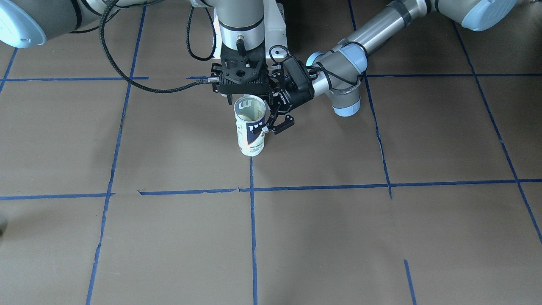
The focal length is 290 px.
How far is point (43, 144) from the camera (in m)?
0.862
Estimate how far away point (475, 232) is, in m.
0.813
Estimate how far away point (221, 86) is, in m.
0.484
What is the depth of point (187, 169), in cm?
85.0
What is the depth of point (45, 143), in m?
0.864
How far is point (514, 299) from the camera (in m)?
0.749
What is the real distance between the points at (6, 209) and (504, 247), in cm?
134.8
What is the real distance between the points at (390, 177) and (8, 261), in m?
1.041
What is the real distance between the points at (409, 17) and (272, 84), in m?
0.483
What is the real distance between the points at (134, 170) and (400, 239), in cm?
77.1
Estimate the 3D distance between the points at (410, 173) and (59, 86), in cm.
114.9
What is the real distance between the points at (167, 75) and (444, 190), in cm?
94.4
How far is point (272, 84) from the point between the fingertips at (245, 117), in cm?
14.0
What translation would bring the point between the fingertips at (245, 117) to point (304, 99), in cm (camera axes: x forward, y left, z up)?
-2.3, -14.4, 4.1
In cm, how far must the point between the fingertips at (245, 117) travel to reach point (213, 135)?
21.0
